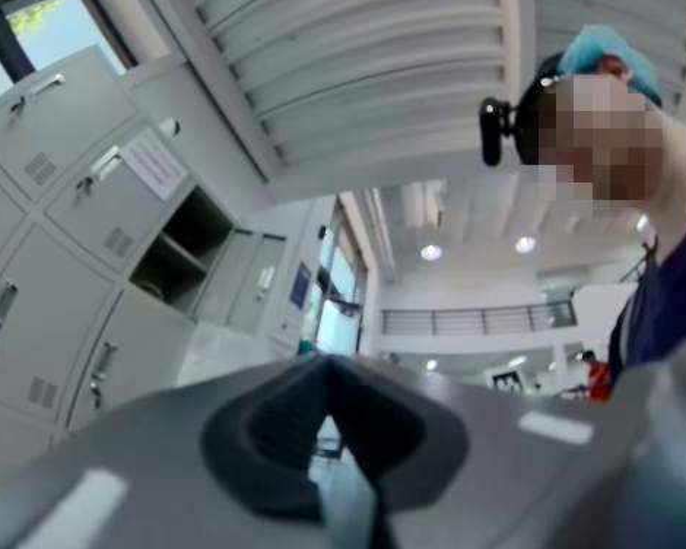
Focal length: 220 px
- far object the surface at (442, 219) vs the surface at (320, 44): the surface at (442, 219)
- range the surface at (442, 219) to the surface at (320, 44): 4.67 meters
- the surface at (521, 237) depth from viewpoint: 4.85 meters
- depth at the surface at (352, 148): 1.60 meters
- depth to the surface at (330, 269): 3.99 meters
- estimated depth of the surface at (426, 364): 5.79 meters
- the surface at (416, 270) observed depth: 6.44 meters
